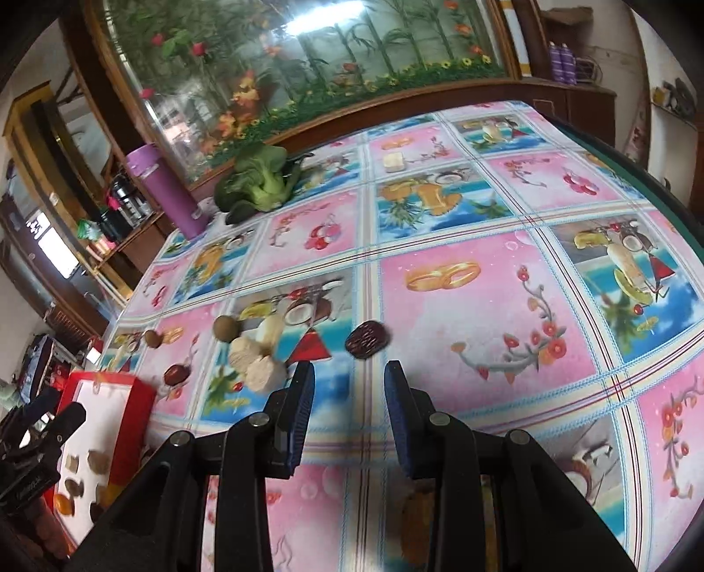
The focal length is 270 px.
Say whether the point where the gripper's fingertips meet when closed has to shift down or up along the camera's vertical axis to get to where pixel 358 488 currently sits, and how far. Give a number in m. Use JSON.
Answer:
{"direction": "down", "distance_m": 0.058}

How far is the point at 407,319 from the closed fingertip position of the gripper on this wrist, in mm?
58

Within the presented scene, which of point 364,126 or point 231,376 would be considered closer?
point 231,376

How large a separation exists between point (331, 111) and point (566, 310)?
4.074 feet

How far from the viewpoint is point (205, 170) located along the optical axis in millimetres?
1168

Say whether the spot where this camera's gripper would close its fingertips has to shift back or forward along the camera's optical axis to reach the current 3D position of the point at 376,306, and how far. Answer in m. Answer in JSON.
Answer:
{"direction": "forward", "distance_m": 0.055}

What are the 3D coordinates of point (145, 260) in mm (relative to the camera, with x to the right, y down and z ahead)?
(-1250, -230, 1315)

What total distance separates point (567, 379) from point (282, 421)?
138 mm

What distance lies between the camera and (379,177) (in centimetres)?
32.1

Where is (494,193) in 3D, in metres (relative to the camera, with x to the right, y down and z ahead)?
(0.142, -0.102, 0.223)

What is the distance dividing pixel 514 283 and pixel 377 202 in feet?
0.567

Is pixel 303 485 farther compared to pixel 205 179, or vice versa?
pixel 205 179

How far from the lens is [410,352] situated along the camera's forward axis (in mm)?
153

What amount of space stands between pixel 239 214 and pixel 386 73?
104.9cm

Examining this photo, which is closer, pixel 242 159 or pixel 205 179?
pixel 242 159

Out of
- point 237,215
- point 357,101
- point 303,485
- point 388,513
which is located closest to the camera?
point 388,513

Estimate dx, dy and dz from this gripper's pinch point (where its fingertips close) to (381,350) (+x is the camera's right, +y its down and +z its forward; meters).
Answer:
(0.018, -0.005, 0.032)

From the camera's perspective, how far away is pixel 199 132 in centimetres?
103.9

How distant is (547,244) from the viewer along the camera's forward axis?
0.162 metres

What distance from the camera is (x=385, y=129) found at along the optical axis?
1.358ft

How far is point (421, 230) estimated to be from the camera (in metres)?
0.221

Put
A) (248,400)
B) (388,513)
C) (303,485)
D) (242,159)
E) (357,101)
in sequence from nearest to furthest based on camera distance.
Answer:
(388,513) < (303,485) < (248,400) < (242,159) < (357,101)

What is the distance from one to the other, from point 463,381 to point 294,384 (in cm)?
8.7

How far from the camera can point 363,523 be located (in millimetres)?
97

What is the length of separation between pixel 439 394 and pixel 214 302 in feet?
0.783

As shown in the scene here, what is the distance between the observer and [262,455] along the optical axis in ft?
0.215

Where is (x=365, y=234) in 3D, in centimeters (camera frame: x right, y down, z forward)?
(1.5, -5.8, 24.4)
